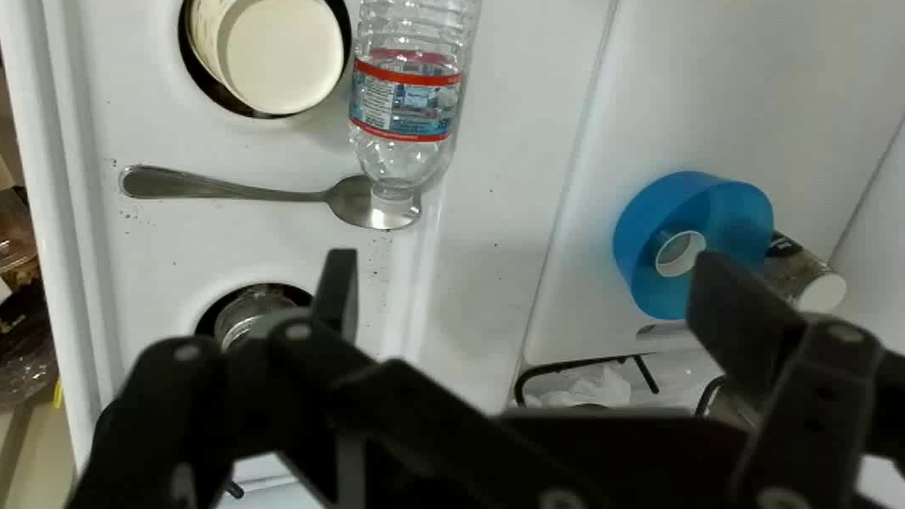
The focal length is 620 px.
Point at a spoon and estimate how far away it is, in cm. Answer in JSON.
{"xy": [147, 181], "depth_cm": 38.9}
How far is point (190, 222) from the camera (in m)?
0.412
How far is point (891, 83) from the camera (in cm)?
50.2
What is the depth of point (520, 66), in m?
0.404
